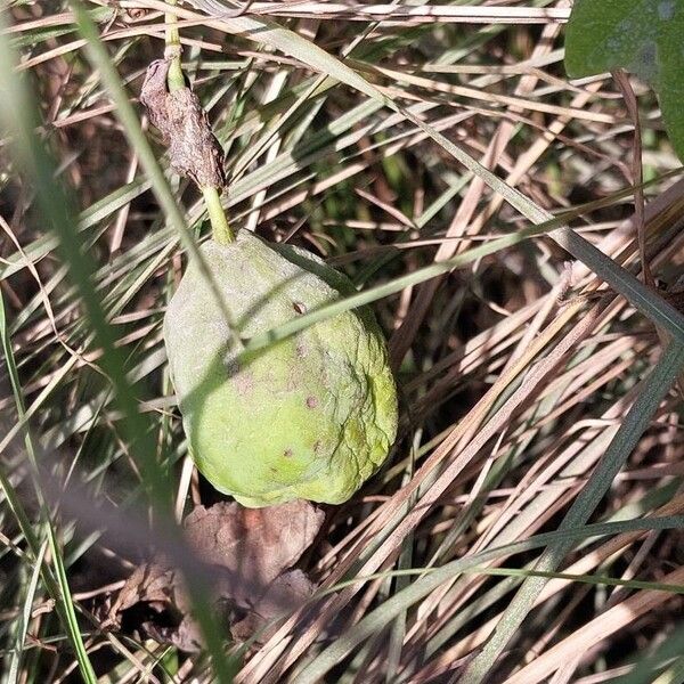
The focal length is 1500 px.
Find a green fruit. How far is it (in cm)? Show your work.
Pixel: (283, 383)
Edge pixels: (214, 242), (335, 502)
Span in pixels = √((335 − 214)² + (502 − 242)²) = 287 px
Actual span ≈ 5.2 cm
Depth = focal length × actual span / span in pixels = 1500 × 5.2 / 287 = 27.2 cm
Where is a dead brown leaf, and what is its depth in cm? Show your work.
Pixel: (233, 567)
Edge pixels: (103, 626), (322, 523)
Span in pixels = √((322 − 103)² + (626 − 523)²) = 242 px
Actual span ≈ 5.2 cm
Depth = focal length × actual span / span in pixels = 1500 × 5.2 / 242 = 32.2 cm
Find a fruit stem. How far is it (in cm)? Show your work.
Pixel: (217, 217)
Edge pixels: (206, 186), (226, 244)
Span in pixels = √((226 − 206)² + (244 − 186)²) = 61 px
Actual span ≈ 1.2 cm
Depth = focal length × actual span / span in pixels = 1500 × 1.2 / 61 = 29.5 cm
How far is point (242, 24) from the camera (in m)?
0.304
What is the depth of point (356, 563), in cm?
31.0
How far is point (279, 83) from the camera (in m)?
0.337
